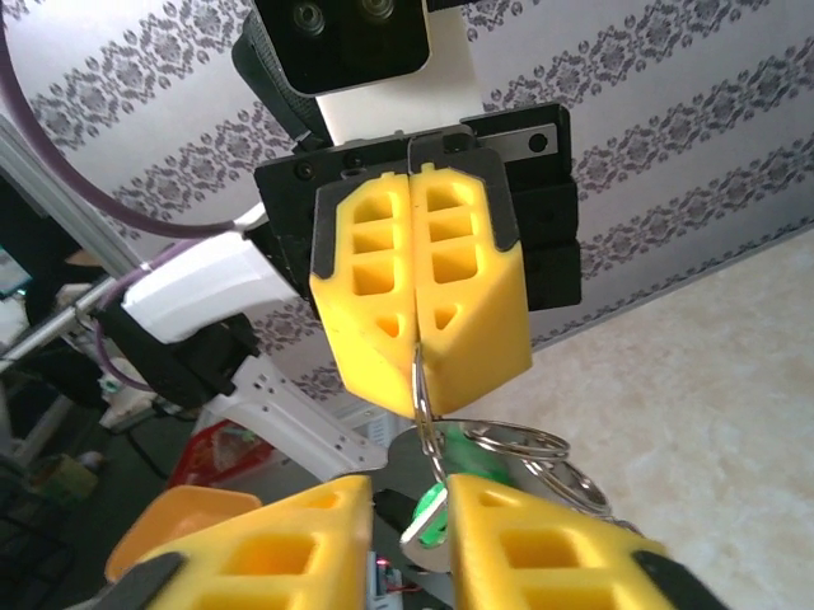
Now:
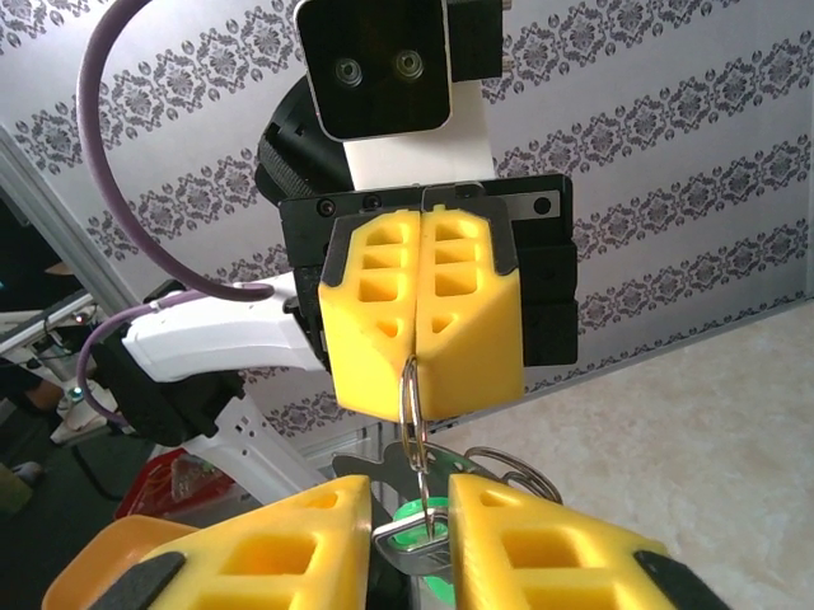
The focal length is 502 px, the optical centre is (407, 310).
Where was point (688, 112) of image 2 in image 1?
[706, 12]
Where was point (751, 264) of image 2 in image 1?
[787, 176]
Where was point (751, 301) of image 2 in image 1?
[790, 217]
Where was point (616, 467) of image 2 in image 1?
[652, 398]
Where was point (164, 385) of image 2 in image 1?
[175, 347]
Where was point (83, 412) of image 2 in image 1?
[128, 397]
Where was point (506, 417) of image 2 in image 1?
[536, 360]
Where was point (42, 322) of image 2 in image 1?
[73, 310]
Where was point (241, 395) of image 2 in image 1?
[256, 353]
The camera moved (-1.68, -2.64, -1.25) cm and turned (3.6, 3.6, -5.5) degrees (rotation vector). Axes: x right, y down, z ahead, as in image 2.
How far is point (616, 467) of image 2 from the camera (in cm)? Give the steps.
In image 1: (652, 398)
Lens distortion: small
Corrected for the turn = (652, 398) rotated by (-3.6, -3.6, 5.5) degrees = (606, 449)
Shift in y = 449 − 467 = -18 px
Pixels from centre = 449 − 310 = 139 px
Depth = (focal length × move down − pixels from centre × move ahead) / shift = (502 × (-2.64) − 139 × (-1.25)) / (-18) = (-1325.28 − (-173.75)) / (-18) = -1151.53 / (-18) = 64.0 cm
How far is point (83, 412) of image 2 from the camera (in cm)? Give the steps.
In image 1: (128, 397)
Lens distortion: small
Corrected for the turn = (128, 397) rotated by (-3.6, -3.6, 5.5) degrees = (73, 404)
Shift in x = 73 − 83 = -10 px
Pixels from centre = 73 − 407 = -334 px
Depth = (focal length × move right − pixels from centre × move ahead) / shift = (502 × (-1.68) − (-334) × (-1.25)) / (-10) = (-843.36 − 417.5) / (-10) = -1260.86 / (-10) = 126.1 cm
